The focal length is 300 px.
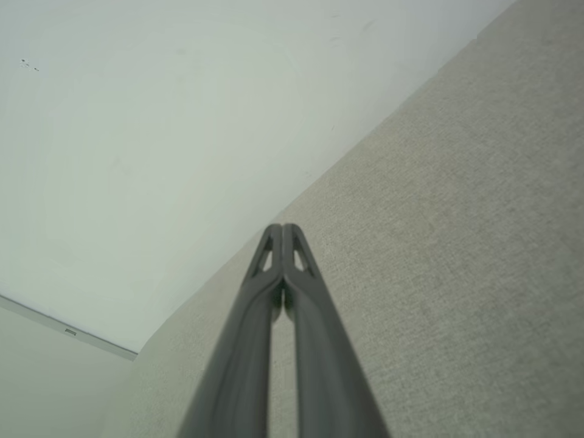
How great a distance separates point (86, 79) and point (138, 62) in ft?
0.294

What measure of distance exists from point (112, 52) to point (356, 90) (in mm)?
360

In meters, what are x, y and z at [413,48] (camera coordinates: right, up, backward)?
(0.170, 0.238, -0.416)

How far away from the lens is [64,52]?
1.341 ft

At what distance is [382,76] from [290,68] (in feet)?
0.440

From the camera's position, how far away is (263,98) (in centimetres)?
44.5

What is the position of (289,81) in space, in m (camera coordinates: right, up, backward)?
(-0.004, 0.200, -0.431)

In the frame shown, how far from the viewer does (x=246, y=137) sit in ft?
1.576

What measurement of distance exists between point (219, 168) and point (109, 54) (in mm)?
228

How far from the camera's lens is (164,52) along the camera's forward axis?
41.2 cm

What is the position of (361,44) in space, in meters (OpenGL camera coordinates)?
(0.095, 0.243, -0.412)

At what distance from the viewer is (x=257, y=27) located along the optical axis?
393 mm

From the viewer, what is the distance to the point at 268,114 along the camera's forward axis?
0.459m

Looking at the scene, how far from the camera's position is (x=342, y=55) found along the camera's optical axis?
41.7 cm

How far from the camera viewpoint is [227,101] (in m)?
0.447

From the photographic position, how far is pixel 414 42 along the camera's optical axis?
41.2 centimetres
